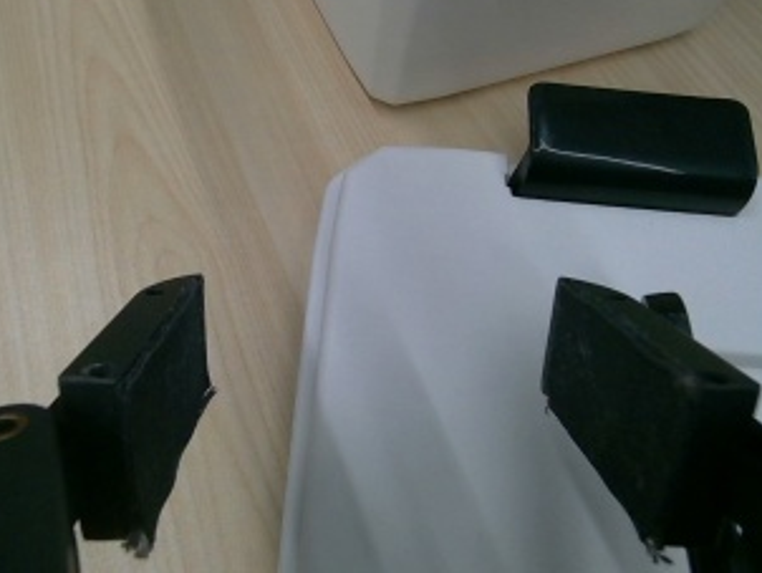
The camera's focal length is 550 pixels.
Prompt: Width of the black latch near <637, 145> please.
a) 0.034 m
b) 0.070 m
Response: a

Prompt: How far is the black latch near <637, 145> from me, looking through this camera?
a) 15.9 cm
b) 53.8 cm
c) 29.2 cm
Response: a

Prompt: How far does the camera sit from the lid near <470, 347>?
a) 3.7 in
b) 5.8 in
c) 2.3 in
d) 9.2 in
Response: b

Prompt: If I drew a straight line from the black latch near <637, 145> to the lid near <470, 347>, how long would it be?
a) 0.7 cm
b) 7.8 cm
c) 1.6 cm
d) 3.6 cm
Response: b

